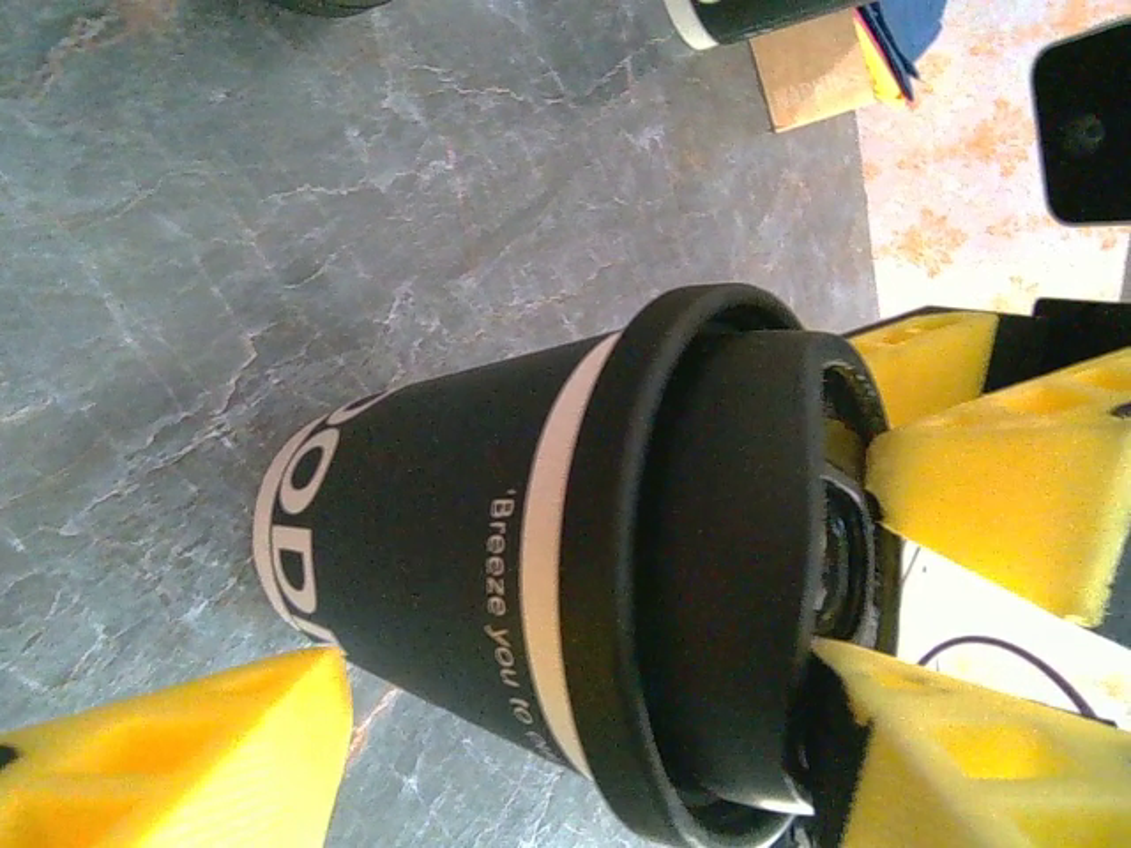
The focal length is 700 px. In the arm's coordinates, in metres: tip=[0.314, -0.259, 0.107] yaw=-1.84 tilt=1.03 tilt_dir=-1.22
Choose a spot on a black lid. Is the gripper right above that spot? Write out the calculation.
Black lid: at (707, 566)
Spot straight below the gripper: (565, 682)
Offset right in the picture: about 0.001 m
Offset up in the picture: about 0.017 m
Picture right, in the arm's axes = (cos(yaw), sin(yaw)) = (cos(-1.84), sin(-1.84)) = (-0.266, -0.964)
Picture up, in the arm's axes = (-sin(yaw), cos(yaw)) = (0.964, -0.266)
Move = offset right * picture right + offset up * picture up = 0.001 * (-0.266, -0.964) + 0.017 * (0.964, -0.266) = (0.016, -0.005) m
Goal = tip + move = (0.314, -0.259) + (0.016, -0.005) = (0.330, -0.264) m
Length of the move = sqrt(0.016^2 + (-0.005)^2) = 0.017 m
Lined up (within 0.02 m)? 0.017 < 0.02, so yes
